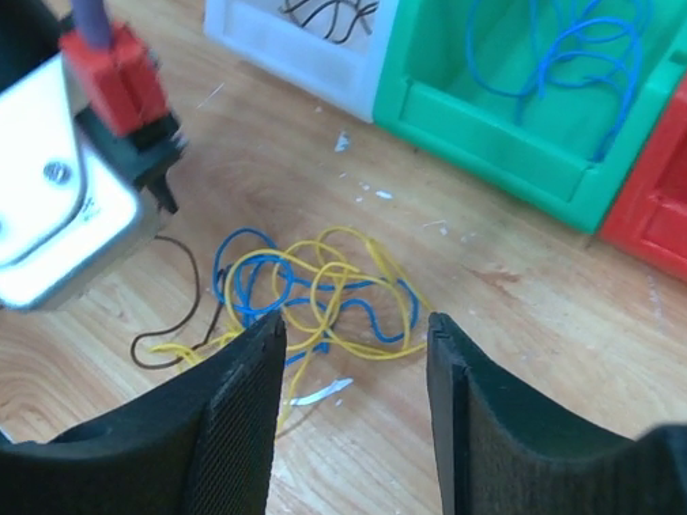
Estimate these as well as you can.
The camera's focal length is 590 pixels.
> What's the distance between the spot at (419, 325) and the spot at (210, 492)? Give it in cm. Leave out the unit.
20.4
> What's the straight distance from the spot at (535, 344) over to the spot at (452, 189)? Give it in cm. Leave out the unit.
9.0
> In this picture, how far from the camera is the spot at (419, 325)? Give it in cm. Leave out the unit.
27.7
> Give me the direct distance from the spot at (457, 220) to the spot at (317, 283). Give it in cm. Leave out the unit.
7.7
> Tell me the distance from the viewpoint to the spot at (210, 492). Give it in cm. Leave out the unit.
8.0
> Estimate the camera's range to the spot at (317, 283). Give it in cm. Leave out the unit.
29.7
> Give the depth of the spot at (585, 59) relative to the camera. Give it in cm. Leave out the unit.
30.8
